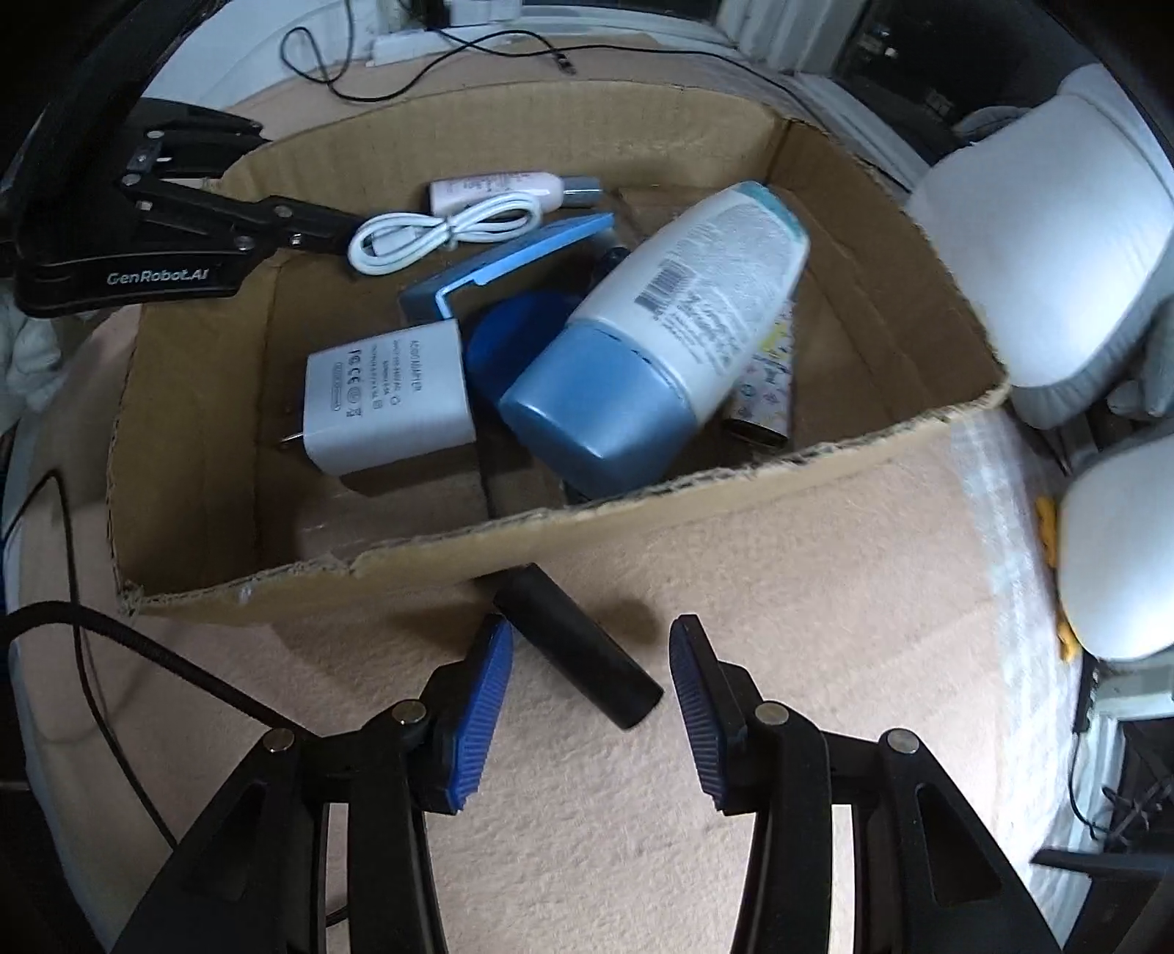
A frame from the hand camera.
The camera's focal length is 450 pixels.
If you slide a sheet of paper up over the printed photo from its bottom edge, which of the black cylinder near <532, 601> or the white lotion bottle near <552, 190> gets hidden first?
[A] the black cylinder
[B] the white lotion bottle
Answer: [A] the black cylinder
If your eyes travel up the frame, which of the white lotion bottle near <552, 190> or the black cylinder near <532, 601> is the final one they meet?
[A] the black cylinder
[B] the white lotion bottle
Answer: [B] the white lotion bottle
